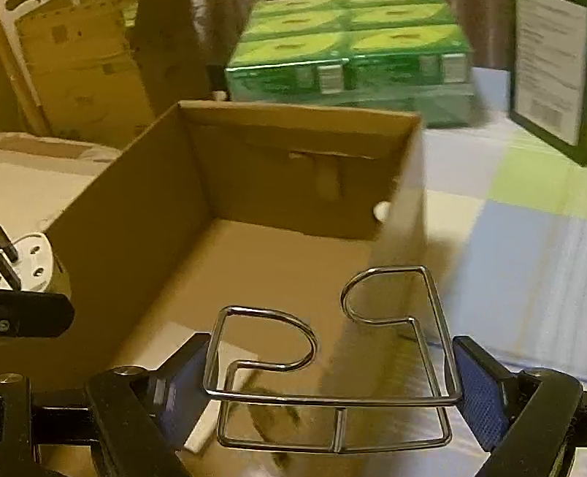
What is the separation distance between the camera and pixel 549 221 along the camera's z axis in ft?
1.479

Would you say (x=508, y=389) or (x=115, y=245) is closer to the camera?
(x=508, y=389)

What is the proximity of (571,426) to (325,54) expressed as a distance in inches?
20.85

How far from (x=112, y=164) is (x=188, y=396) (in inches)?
12.20

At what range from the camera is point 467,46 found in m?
0.529

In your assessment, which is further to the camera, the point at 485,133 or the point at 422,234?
the point at 485,133

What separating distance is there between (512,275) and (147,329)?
0.298 meters

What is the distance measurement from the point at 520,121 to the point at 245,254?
1.107ft

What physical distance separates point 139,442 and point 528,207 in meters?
0.467

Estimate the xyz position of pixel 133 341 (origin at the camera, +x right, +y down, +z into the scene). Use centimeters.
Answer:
(-12.9, 8.3, 42.1)

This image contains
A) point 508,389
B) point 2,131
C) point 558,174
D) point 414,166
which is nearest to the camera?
point 508,389

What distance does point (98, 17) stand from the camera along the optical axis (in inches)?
42.97

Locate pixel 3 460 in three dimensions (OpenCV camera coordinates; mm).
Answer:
(-40, 30, 62)

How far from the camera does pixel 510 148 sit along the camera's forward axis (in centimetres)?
54.2

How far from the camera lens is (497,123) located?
1.906ft

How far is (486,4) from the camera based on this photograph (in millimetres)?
1382

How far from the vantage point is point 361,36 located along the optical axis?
580 millimetres

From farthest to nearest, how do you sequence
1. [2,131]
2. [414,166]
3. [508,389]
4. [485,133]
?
[2,131]
[485,133]
[414,166]
[508,389]

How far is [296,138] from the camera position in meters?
0.422

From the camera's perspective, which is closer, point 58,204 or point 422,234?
point 422,234

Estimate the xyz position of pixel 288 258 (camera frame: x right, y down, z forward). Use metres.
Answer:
(-0.005, 0.017, 0.468)

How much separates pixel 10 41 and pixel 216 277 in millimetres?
1159

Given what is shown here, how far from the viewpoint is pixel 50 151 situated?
130.3 centimetres
